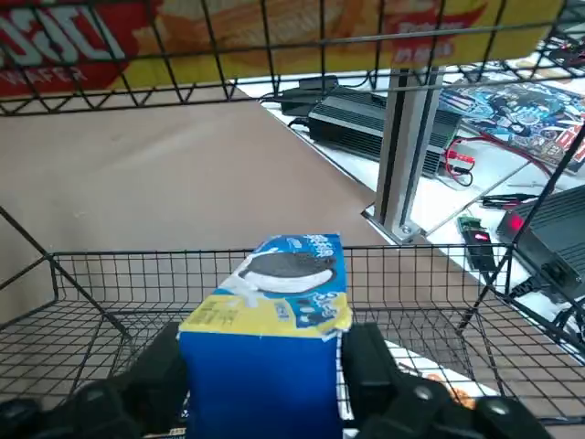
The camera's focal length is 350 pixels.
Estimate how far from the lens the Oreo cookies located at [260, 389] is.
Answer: approximately 0.116 m
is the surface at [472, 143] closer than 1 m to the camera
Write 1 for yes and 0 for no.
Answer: 1
